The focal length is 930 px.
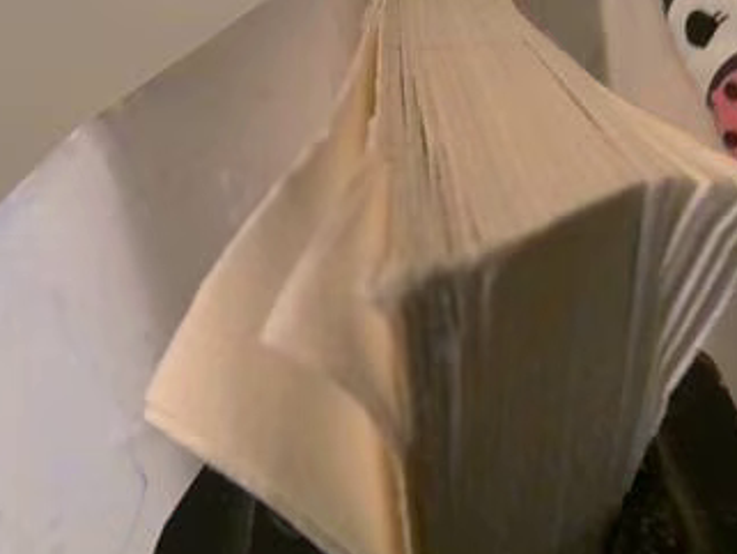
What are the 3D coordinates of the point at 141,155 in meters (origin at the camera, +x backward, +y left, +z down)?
(-0.095, 0.023, -0.012)

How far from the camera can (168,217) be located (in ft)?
0.305

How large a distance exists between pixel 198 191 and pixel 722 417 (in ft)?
0.174

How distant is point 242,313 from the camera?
0.228 feet

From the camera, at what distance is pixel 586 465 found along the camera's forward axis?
0.213ft

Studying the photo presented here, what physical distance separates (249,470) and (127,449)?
3.5cm

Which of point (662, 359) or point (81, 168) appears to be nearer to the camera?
point (662, 359)

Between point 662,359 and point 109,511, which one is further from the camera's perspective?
point 109,511

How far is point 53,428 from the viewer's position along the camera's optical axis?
0.099 m

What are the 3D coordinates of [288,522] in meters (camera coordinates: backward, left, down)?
(-0.063, 0.005, 0.016)

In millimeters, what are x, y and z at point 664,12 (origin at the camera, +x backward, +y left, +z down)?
(-442, -142, -126)

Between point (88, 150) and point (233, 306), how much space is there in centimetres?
3.4

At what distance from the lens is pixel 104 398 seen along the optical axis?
0.311 feet

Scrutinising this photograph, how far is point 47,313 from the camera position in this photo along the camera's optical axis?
9.7cm

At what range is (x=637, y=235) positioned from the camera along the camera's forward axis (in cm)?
6.2

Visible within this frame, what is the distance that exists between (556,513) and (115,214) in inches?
2.07

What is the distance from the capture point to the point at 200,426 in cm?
6.7

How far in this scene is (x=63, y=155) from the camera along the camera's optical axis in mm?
96

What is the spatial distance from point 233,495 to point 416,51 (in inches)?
1.85

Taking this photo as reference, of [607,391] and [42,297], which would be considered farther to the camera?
[42,297]
